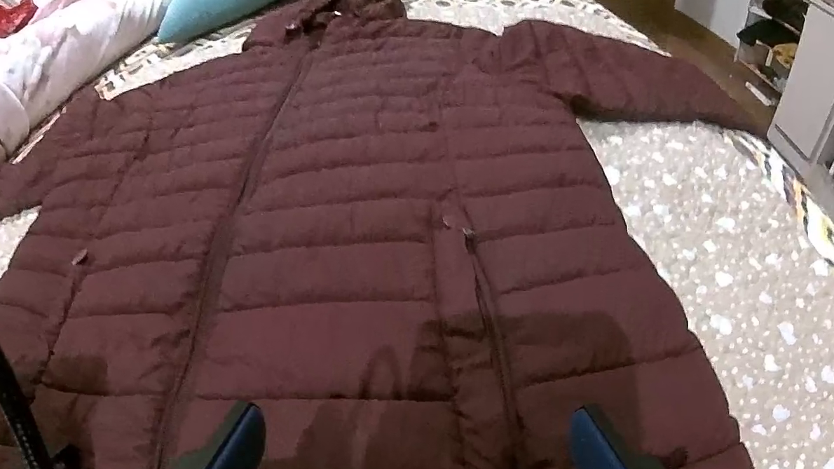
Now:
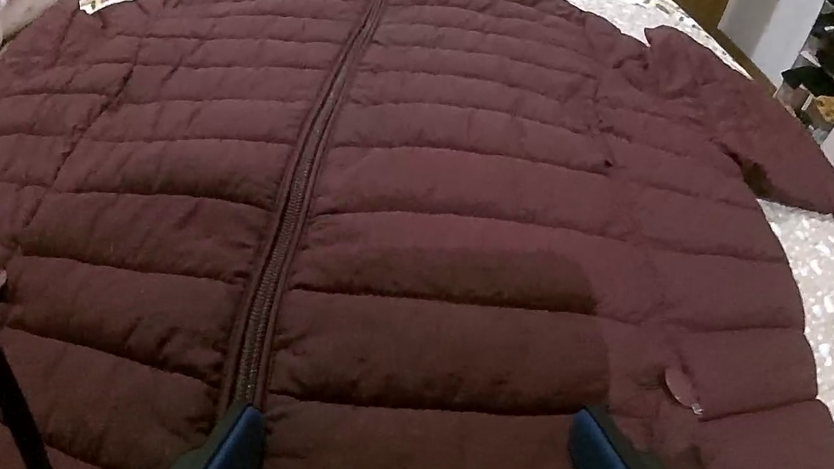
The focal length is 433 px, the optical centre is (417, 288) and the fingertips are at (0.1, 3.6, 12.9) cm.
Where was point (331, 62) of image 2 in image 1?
[272, 109]
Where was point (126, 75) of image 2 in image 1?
[145, 137]
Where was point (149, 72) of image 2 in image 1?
[160, 134]
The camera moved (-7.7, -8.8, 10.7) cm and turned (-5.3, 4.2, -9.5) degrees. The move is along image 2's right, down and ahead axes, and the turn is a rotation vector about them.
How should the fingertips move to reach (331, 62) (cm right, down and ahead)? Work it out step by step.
In image 1: (272, 109)
Lens distortion: too large to triangulate
Depth by eye ≈ 22.2 cm
Right of the camera ≈ -5.0 cm
Down from the camera ≈ -13.1 cm
From the fingertips = (right, down, depth) - fingertips = (-5.0, -13.1, 22.2) - (0.1, 3.6, 12.9) = (-5.1, -16.7, 9.3) cm
Between the fingers? no
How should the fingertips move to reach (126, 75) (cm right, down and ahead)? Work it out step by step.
In image 1: (145, 137)
Lens distortion: too large to triangulate
Depth by eye ≈ 20.2 cm
Right of the camera ≈ -18.4 cm
Down from the camera ≈ -13.5 cm
From the fingertips = (right, down, depth) - fingertips = (-18.4, -13.5, 20.2) - (0.1, 3.6, 12.9) = (-18.5, -17.1, 7.3) cm
Between the fingers? no
